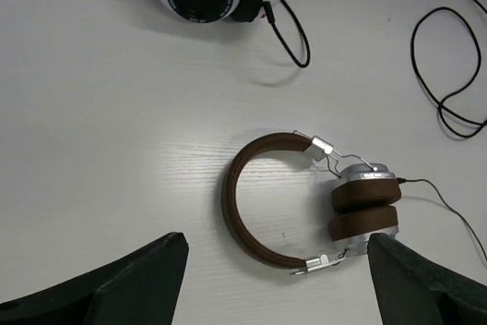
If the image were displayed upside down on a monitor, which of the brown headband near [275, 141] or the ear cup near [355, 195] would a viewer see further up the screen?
The ear cup
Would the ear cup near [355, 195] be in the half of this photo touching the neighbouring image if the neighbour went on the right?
Yes
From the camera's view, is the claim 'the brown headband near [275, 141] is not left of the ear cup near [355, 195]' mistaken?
Yes
